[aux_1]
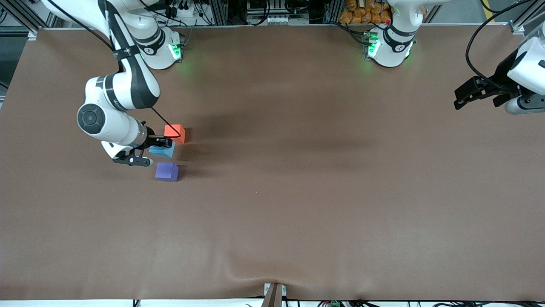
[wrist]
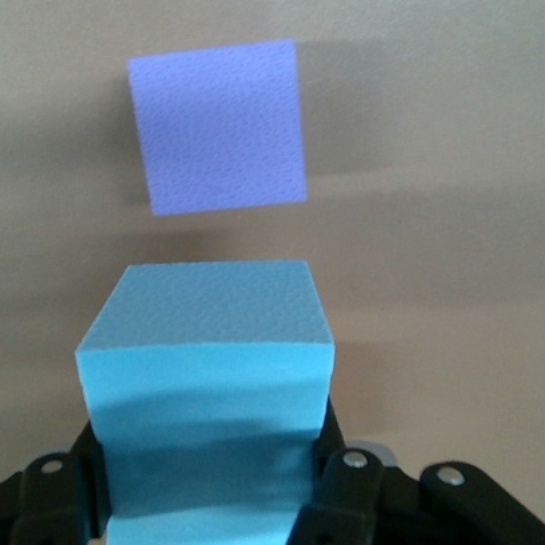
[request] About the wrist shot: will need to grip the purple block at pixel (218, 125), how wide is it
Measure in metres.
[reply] 0.059 metres
